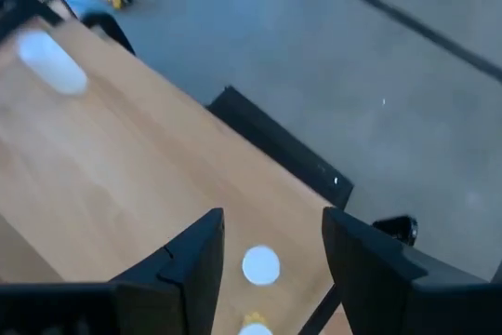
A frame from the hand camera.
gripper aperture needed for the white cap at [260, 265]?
2.6 centimetres
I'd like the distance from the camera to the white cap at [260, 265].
21.0 centimetres
